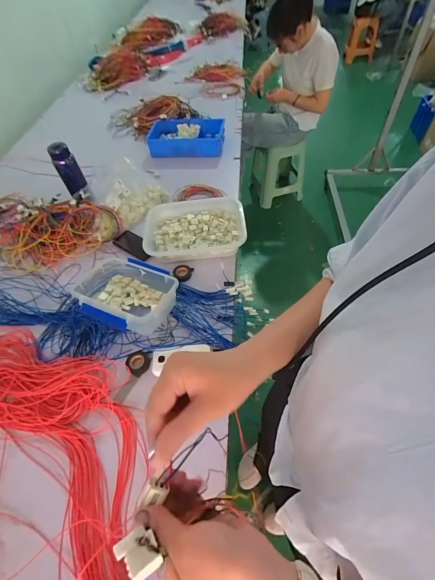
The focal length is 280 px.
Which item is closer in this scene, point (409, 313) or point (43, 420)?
point (409, 313)

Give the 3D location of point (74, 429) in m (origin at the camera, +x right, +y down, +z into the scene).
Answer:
(-0.321, 0.312, 0.621)

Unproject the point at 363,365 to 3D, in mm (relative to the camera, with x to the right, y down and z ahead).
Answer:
(115, 60, 219)

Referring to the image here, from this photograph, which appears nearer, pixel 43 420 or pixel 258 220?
pixel 43 420

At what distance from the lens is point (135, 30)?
76.82 inches

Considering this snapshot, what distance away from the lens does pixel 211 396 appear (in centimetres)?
24.5

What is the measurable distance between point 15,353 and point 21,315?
11.8 centimetres

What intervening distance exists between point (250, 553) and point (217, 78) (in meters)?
2.089

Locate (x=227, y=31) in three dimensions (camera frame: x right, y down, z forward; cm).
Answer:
(8.0, -198.4, 212.3)

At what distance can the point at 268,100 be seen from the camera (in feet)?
5.332

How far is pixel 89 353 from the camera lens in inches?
28.38

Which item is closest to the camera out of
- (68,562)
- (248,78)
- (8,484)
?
(68,562)

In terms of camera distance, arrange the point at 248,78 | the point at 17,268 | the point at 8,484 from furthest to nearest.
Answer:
the point at 248,78 → the point at 17,268 → the point at 8,484

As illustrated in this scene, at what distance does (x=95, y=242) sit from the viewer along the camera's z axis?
3.057 ft

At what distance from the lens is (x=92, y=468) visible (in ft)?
1.911

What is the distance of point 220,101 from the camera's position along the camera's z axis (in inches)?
62.14

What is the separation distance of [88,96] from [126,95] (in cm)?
23.6

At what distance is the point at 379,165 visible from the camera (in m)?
1.973

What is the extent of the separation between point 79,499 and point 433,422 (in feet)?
2.111

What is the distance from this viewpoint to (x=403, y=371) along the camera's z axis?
0.196 m

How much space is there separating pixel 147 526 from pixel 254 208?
6.593ft

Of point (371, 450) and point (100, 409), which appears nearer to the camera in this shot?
point (371, 450)

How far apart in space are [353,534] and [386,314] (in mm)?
158
